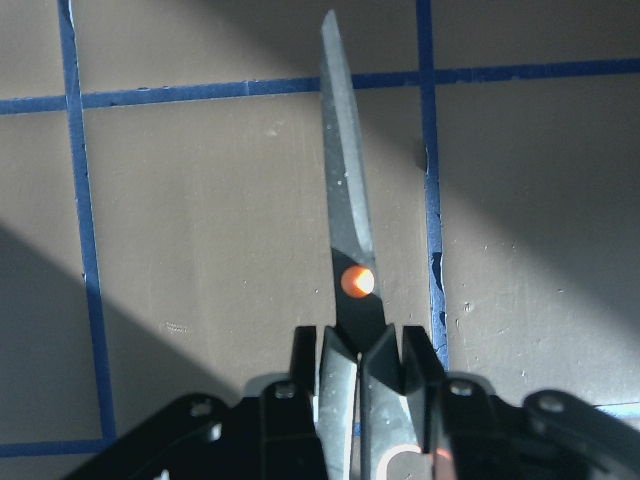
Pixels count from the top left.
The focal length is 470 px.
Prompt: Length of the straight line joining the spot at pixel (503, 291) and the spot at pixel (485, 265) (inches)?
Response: 0.9in

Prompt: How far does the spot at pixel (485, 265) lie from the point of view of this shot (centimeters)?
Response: 32.0cm

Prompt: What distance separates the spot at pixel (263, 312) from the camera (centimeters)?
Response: 32.2cm

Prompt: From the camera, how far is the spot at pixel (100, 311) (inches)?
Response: 12.7in

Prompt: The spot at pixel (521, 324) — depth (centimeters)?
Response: 32.3cm

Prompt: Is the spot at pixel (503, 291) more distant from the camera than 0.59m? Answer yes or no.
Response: no

